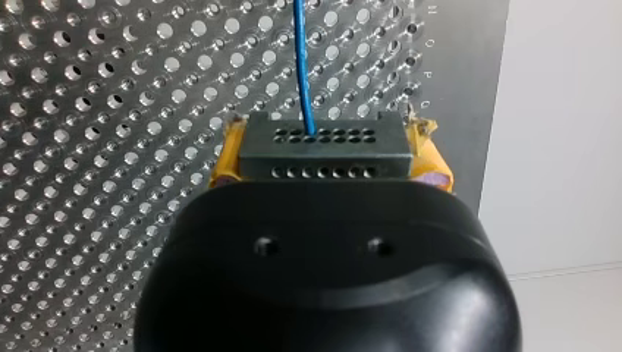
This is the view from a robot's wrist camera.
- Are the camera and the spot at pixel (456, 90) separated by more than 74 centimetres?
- Nope
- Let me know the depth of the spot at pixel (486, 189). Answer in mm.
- Close to 1163 millimetres.
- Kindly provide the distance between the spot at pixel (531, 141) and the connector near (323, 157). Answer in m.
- Roughly 1.134 metres in a straight line.
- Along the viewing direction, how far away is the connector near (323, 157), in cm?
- About 12.5 centimetres.
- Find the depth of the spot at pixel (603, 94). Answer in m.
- It's 1.072 metres away.
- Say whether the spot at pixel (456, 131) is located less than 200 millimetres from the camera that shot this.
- Nope
